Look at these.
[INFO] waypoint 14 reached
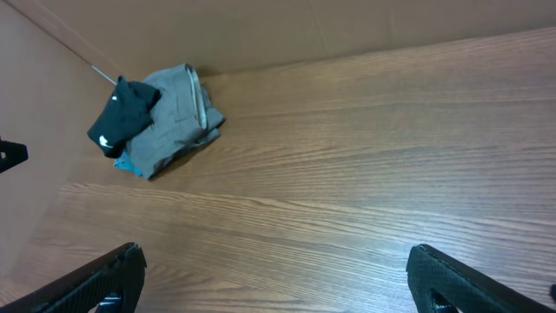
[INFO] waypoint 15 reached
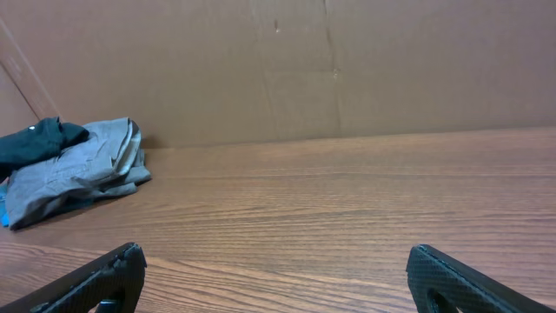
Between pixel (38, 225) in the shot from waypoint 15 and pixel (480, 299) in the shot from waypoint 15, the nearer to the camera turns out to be pixel (480, 299) in the shot from waypoint 15.
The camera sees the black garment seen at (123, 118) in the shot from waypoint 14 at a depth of 67 cm.
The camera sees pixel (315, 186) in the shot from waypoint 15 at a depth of 47 cm.
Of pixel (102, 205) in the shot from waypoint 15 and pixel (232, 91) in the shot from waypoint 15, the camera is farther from pixel (232, 91) in the shot from waypoint 15.
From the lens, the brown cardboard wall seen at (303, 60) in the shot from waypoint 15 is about 58 cm away.
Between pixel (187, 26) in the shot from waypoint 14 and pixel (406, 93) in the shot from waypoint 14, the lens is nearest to pixel (406, 93) in the shot from waypoint 14.
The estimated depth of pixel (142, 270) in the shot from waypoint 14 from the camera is 9 cm.
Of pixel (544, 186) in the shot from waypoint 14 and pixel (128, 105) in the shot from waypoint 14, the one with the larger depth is pixel (128, 105) in the shot from waypoint 14.
